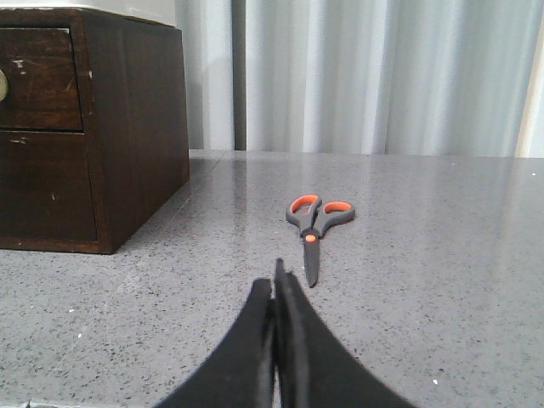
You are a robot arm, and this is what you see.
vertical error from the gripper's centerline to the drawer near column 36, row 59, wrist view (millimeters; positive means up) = +54
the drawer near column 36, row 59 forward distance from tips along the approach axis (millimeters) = 243
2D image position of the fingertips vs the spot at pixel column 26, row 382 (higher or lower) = higher
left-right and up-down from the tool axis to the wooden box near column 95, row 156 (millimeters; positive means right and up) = [-151, -24]
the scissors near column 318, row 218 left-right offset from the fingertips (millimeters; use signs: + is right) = +48
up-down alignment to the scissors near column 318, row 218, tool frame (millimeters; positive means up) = -116
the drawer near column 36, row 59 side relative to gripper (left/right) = left
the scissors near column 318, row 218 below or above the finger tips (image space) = above
